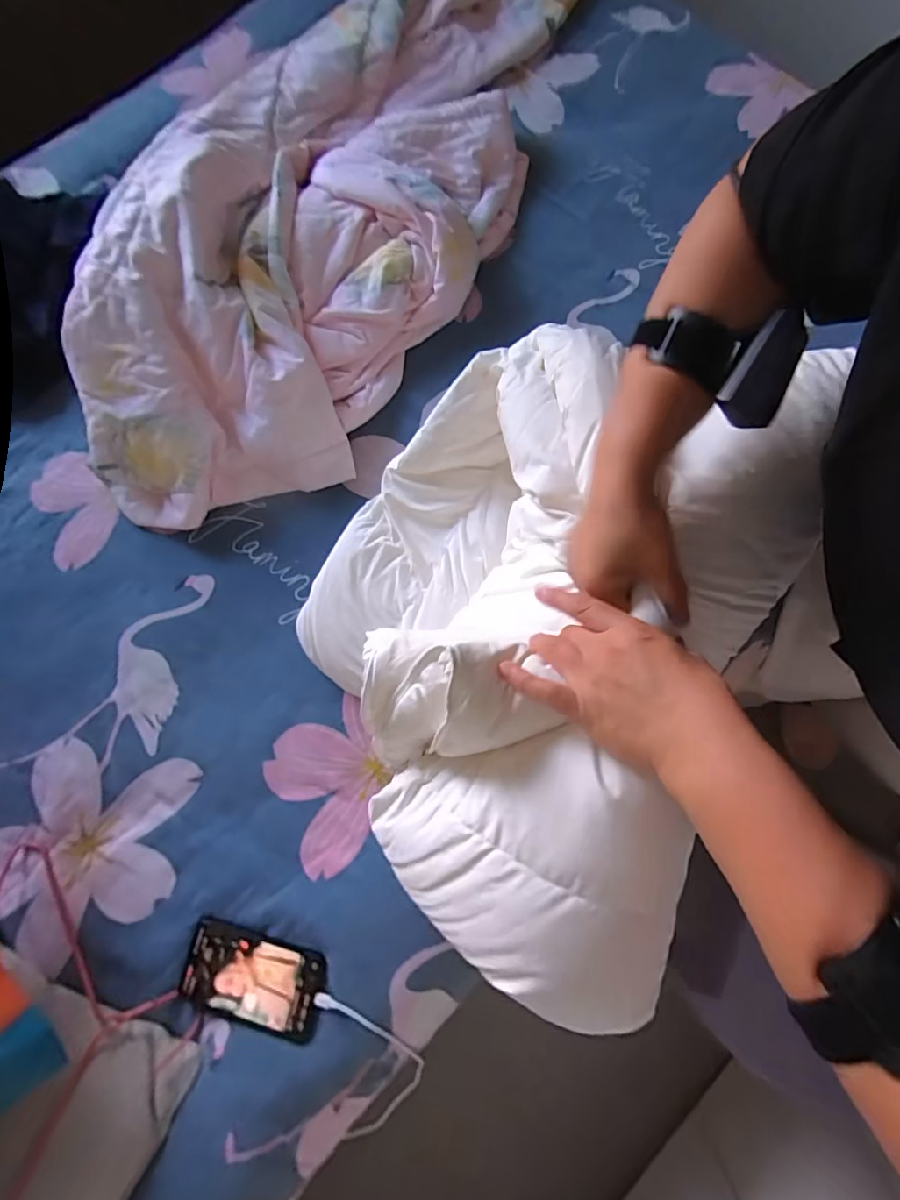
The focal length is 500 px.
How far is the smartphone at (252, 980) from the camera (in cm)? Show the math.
Edge pixels: (190, 946), (326, 993)
Physical size across the line of sight ≈ 16.6 cm
Apparent size = sqrt((326 - 190)^2 + (993 - 946)^2) = 144 px
Depth = focal length * physical size / apparent size = 500 * 16.6 / 144 = 57.6 cm
